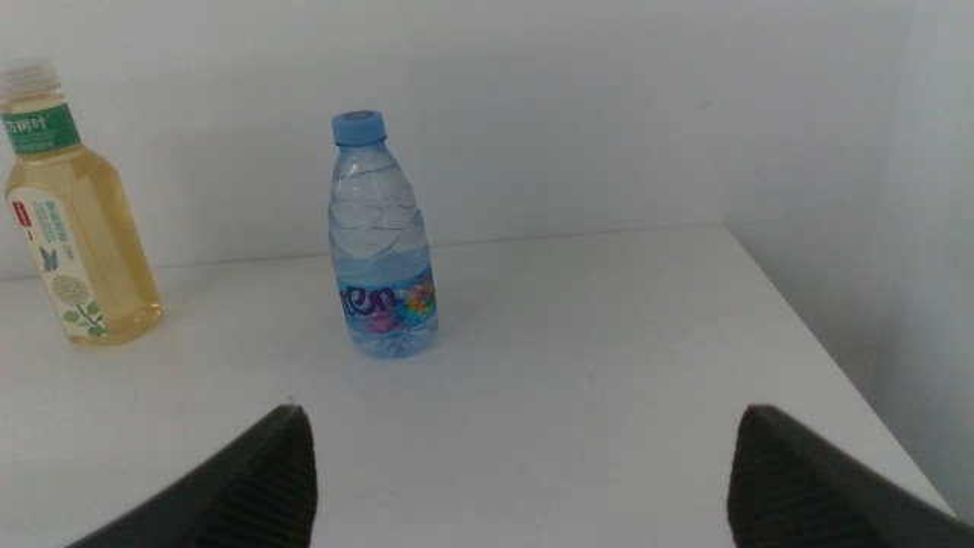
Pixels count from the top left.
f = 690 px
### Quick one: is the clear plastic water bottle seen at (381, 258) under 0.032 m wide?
No.

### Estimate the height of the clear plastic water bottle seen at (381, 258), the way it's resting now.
It stands 0.159 m high.

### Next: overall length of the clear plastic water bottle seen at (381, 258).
0.167 m.

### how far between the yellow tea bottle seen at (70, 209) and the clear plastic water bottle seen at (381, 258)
It's about 0.226 m.

